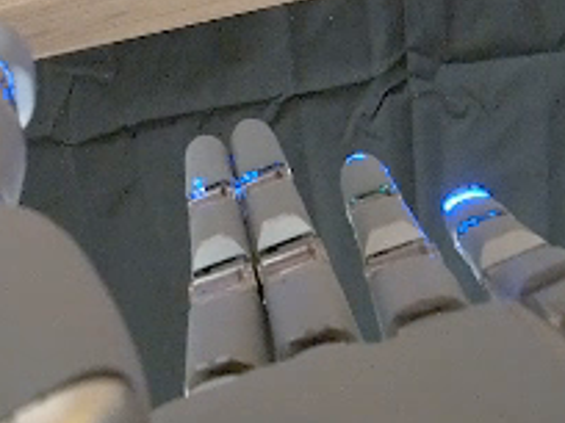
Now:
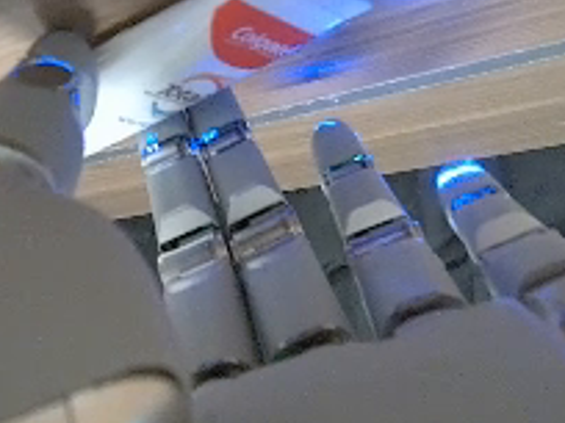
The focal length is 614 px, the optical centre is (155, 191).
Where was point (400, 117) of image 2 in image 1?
out of view
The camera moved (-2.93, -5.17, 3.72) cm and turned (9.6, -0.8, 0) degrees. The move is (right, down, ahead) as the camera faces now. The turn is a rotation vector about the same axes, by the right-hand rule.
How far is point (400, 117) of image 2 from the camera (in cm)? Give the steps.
In image 1: out of view, so can't triangulate
Estimated depth ≈ 27.9 cm
